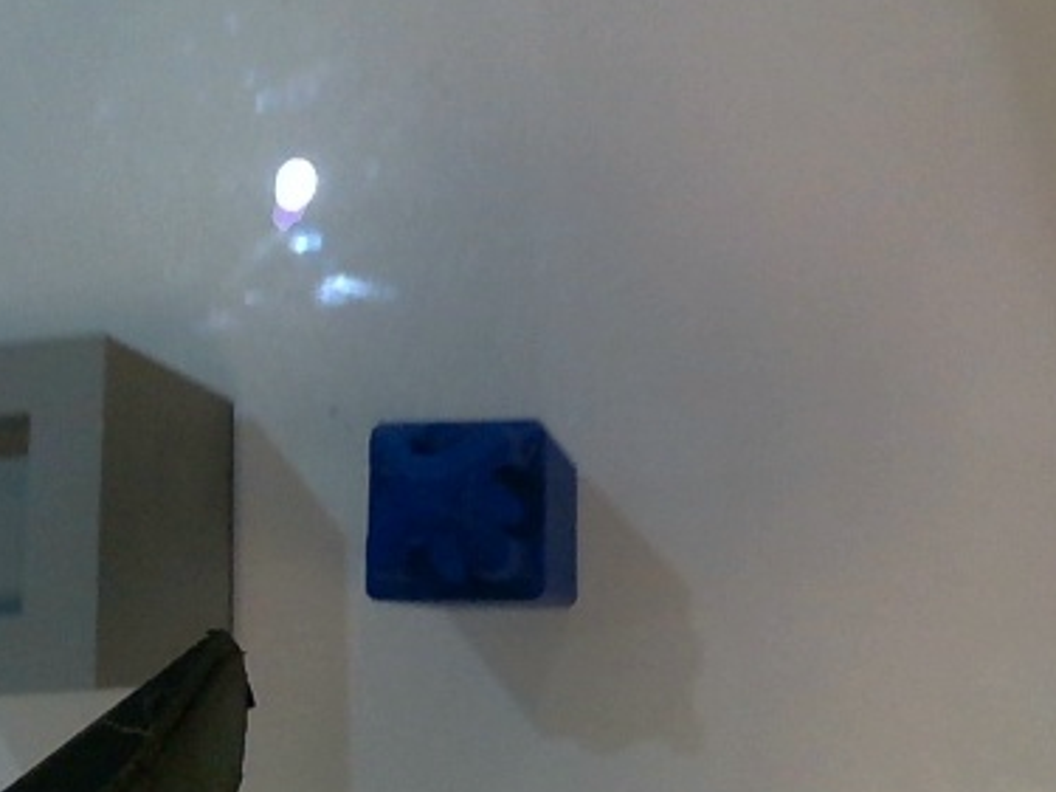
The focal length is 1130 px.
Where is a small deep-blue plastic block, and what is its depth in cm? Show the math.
Position in the image: (468, 508)
Opposite edges: (370, 511), (547, 511)
Span in pixels = 547 - 370 = 177 px
Real span ≈ 4.4 cm
Depth = focal length × real span / span in pixels = 1130 × 4.4 / 177 = 28.1 cm
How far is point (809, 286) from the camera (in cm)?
36.7
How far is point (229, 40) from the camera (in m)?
0.405
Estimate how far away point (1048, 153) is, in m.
0.375
